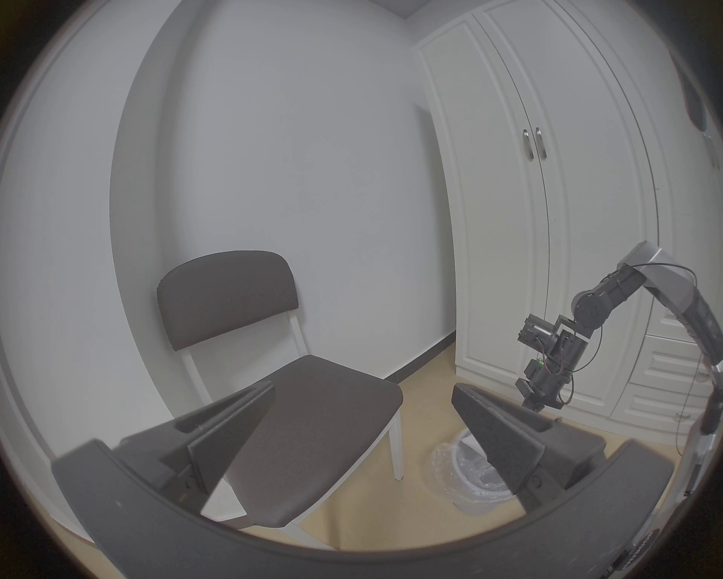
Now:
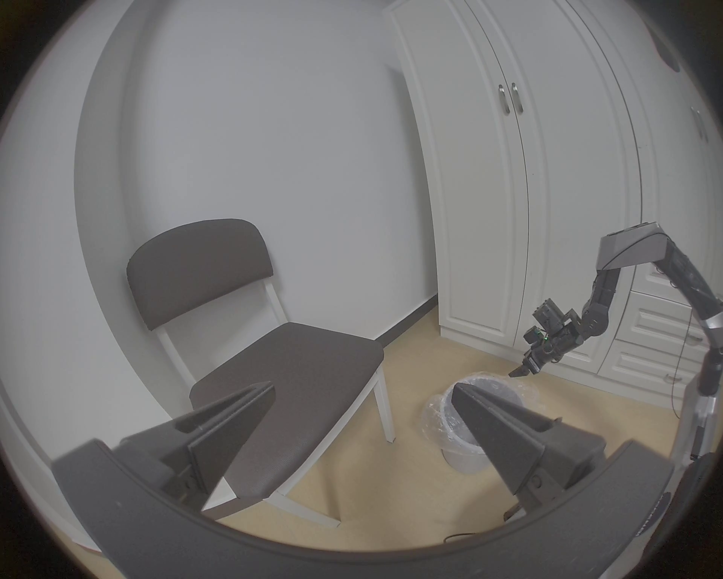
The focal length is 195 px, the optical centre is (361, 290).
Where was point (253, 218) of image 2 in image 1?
[282, 251]
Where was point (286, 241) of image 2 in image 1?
[312, 276]
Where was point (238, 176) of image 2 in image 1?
[271, 210]
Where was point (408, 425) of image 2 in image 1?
[418, 465]
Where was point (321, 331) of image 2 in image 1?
[342, 369]
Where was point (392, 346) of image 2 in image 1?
[406, 383]
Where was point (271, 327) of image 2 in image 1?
[291, 358]
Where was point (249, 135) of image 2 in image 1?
[283, 170]
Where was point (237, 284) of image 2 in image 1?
[264, 316]
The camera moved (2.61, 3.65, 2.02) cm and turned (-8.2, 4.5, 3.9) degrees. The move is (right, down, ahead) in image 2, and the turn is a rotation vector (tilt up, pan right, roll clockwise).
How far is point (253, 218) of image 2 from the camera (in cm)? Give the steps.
In image 1: (282, 251)
Lens distortion: too large to triangulate
Depth by eye ≈ 55.2 cm
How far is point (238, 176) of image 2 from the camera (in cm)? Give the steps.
In image 1: (271, 210)
Lens distortion: too large to triangulate
Depth by eye ≈ 49.3 cm
